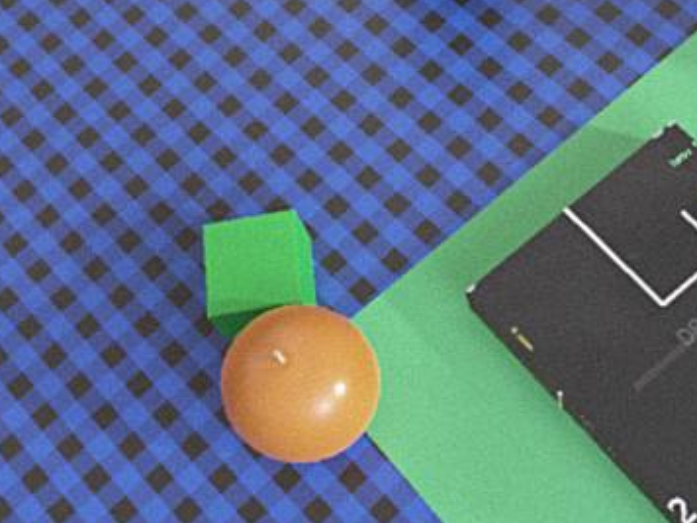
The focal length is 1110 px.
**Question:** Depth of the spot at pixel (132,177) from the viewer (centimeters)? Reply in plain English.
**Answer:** Relative to the camera, the spot at pixel (132,177) sits at a depth of 63.9 centimeters.

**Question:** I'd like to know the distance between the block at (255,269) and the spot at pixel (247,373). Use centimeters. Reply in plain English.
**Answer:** The block at (255,269) and the spot at pixel (247,373) are 7.1 centimeters apart.

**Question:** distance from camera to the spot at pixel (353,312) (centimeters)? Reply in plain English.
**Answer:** The range from the camera to the spot at pixel (353,312) is 57.9 centimeters.

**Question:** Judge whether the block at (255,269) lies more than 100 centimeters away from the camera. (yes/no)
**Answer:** No.

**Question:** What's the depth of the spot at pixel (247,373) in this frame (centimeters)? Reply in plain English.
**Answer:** The camera sees the spot at pixel (247,373) at a depth of 50.5 centimeters.

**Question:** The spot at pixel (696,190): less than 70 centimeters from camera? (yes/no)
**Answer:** Yes.

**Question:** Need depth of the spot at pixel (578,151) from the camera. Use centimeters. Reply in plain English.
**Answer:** The camera sees the spot at pixel (578,151) at a depth of 58.9 centimeters.

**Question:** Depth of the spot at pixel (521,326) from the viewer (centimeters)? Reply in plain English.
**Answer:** The depth at the spot at pixel (521,326) is 53.4 centimeters.

